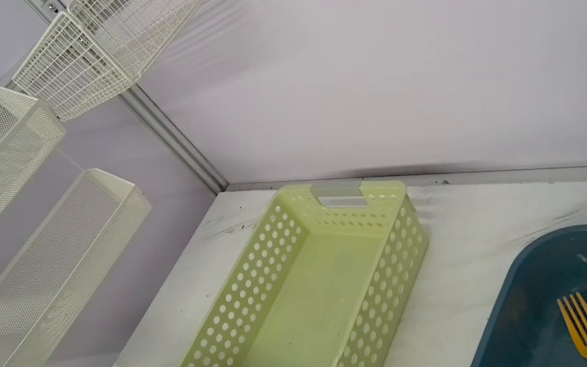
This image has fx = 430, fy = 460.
Q1. Which is the more faraway one, pixel (75, 0) or pixel (449, 122)?
A1. pixel (75, 0)

Q2. Is pixel (400, 93) nearer the camera than pixel (519, 296) is? Answer yes or no.
A2. No

Q3. Compared with pixel (460, 178), is pixel (188, 185) closer to the camera? Answer yes or no.
A3. No

Q4. How far back from the lens is pixel (411, 188)? Measure in inches. Just the number.
A4. 22.5

